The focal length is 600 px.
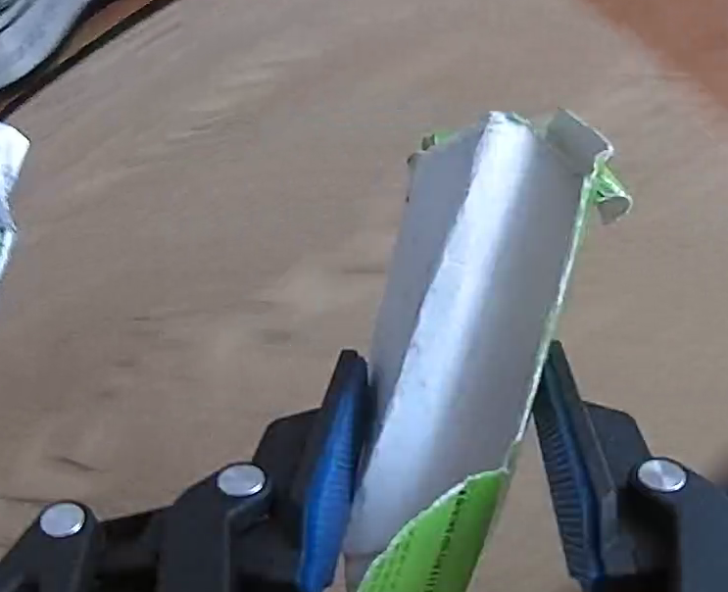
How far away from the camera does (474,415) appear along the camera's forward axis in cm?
9.3

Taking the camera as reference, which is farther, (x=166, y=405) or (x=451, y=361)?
(x=166, y=405)

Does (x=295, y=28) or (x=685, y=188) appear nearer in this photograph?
(x=685, y=188)

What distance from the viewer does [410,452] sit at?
0.093 metres

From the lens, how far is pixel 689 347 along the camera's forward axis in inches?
6.80

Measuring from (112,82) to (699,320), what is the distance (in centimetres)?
43.6

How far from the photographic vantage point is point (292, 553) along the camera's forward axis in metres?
0.072

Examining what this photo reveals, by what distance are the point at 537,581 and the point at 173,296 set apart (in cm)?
19.6

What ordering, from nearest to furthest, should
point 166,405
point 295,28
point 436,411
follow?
point 436,411 → point 166,405 → point 295,28

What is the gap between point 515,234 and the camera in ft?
0.315

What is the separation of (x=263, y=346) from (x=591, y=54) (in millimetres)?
202

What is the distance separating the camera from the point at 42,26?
0.926 metres

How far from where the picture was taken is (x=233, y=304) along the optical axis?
9.96 inches

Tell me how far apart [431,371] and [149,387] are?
18.7 centimetres

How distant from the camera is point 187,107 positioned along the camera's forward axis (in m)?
0.356

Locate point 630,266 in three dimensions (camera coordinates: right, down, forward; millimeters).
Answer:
(93, -9, 195)

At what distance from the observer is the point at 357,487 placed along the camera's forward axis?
0.095 m

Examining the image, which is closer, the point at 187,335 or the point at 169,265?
the point at 187,335

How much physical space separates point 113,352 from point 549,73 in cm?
24.5

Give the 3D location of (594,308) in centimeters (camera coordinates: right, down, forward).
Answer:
(7.7, 0.5, 19.3)

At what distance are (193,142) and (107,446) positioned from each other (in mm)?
180

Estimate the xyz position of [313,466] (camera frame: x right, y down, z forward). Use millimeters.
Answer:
(-8, 25, 86)

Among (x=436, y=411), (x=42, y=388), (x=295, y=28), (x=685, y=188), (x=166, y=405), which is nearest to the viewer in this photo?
(x=436, y=411)
